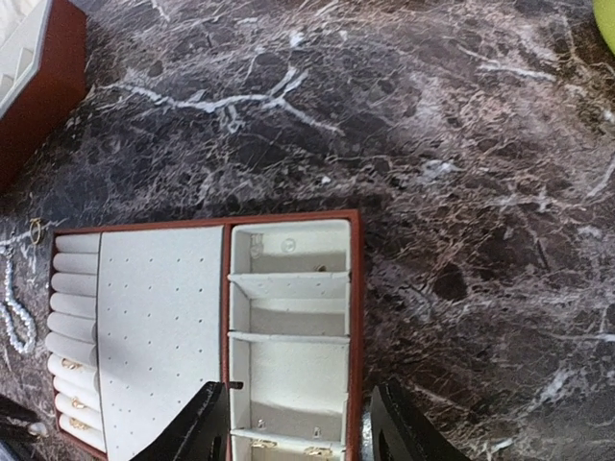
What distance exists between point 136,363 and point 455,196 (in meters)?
0.18

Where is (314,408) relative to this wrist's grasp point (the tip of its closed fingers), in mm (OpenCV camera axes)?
(7, 33, 49)

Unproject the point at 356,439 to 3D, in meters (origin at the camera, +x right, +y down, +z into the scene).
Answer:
(0.024, 0.088, 0.119)

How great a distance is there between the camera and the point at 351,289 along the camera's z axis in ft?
0.42

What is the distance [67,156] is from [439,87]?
29.3 centimetres

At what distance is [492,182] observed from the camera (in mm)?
139

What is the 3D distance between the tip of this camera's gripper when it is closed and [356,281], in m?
0.05

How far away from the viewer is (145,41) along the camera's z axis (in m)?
0.23

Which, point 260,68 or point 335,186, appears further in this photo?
point 260,68

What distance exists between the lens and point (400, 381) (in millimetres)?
137

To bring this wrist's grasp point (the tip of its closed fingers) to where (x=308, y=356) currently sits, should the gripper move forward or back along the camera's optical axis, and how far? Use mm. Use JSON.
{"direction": "forward", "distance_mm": 54}

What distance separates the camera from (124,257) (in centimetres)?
16.7

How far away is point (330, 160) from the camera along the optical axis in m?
0.17

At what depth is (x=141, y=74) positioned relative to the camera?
0.22 m

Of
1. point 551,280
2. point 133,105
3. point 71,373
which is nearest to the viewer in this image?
point 551,280

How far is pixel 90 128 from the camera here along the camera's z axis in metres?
0.23

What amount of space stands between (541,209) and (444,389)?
9.7 centimetres

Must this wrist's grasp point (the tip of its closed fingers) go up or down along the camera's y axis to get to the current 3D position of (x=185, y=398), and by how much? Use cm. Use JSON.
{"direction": "down", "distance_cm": 3.0}

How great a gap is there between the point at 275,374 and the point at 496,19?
0.789 feet

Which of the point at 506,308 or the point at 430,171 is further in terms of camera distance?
the point at 430,171

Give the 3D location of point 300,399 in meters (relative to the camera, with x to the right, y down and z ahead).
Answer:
(0.001, 0.081, 0.145)

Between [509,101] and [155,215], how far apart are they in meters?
0.22

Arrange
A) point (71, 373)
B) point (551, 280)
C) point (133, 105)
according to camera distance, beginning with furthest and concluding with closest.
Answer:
point (133, 105) > point (71, 373) > point (551, 280)

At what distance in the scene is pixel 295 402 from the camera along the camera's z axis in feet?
0.48

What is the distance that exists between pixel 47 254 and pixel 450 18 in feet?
1.15

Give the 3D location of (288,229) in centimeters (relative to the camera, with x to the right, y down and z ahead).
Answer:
(-0.4, -0.1, 14.8)
